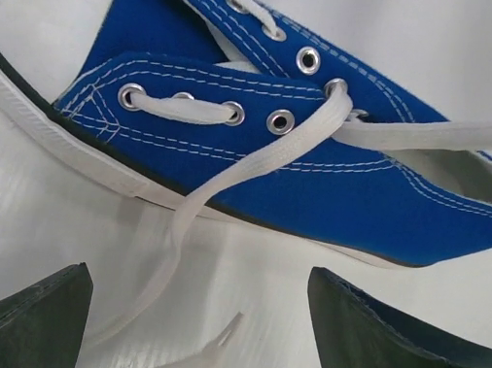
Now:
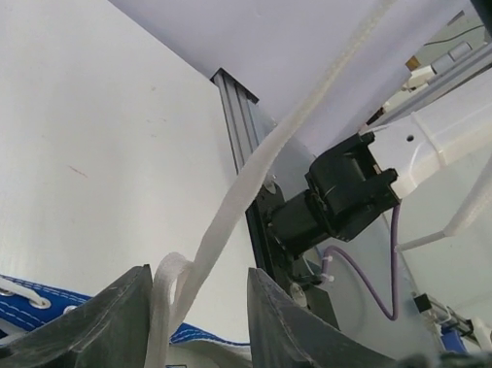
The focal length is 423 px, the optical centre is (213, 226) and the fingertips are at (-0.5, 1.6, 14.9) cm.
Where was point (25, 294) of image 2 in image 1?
[260, 17]
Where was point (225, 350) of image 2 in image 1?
[486, 171]
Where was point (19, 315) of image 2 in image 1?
[247, 39]
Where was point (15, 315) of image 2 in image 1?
[242, 38]
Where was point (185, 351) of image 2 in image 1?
[424, 158]
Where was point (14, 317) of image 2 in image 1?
[240, 40]
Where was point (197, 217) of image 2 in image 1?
out of view
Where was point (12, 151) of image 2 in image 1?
out of view
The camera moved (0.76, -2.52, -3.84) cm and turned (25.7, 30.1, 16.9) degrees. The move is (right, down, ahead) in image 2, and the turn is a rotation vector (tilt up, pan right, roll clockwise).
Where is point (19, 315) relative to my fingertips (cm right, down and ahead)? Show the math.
In image 1: (247, 39)
Lens distortion: small
Without the rotation = (247, 39) rotated by (-25.7, -30.1, -16.9) degrees = (-14, 264)
Disparity in y = 264 - 315 = -51 px
Pixels from centre = 264 - 226 = 38 px
Depth = (focal length · move down - pixels from centre · move ahead) / disparity = (423 · (-2.52) - 38 · (-3.84)) / (-51) = (-1065.96 - (-145.92)) / (-51) = -920.04 / (-51) = 18.0 cm
Right of the camera = (x - centre x) · depth / focal length = (19 - 213) · 18.0 / 423 = -8.3 cm
Down from the camera = (y - centre y) · depth / focal length = (315 - 226) · 18.0 / 423 = 3.8 cm
From the fingertips = (right, down, depth) - fingertips = (-8.3, 3.8, 18.0) - (-0.5, 1.6, 14.9) = (-7.8, 2.2, 3.1) cm
If I closed now, would that point be between the fingertips? no
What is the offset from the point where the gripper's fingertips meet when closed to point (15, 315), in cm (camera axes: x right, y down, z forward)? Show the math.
In image 1: (242, 38)
Lens distortion: small
Without the rotation = (242, 38) rotated by (-25.7, -30.1, -16.9) degrees = (-20, 265)
Disparity in y = 265 - 315 = -50 px
Pixels from centre = 265 - 226 = 39 px
Depth = (focal length · move down - pixels from centre · move ahead) / disparity = (423 · (-2.52) - 39 · (-3.84)) / (-50) = (-1065.96 - (-149.76)) / (-50) = -916.2 / (-50) = 18.3 cm
Right of the camera = (x - centre x) · depth / focal length = (15 - 213) · 18.3 / 423 = -8.6 cm
Down from the camera = (y - centre y) · depth / focal length = (315 - 226) · 18.3 / 423 = 3.9 cm
From the fingertips = (right, down, depth) - fingertips = (-8.6, 3.9, 18.3) - (-0.5, 1.6, 14.9) = (-8.1, 2.3, 3.4) cm
If I closed now, would that point be between the fingertips? no
